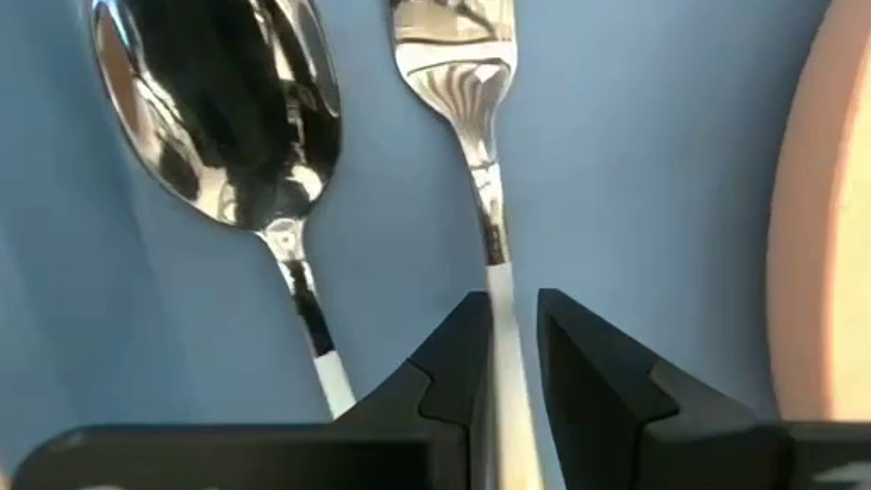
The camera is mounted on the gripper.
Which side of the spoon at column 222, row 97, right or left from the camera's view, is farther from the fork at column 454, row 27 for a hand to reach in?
left

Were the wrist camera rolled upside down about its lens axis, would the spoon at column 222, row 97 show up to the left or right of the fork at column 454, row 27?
right

